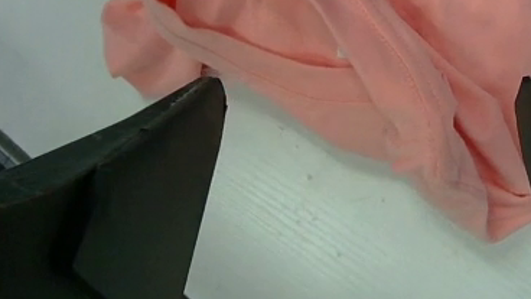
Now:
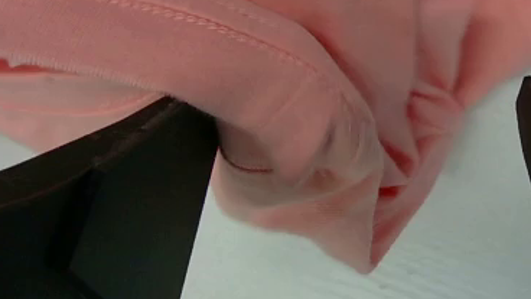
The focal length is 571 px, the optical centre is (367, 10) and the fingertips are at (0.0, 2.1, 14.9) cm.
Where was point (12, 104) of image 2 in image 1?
[316, 95]
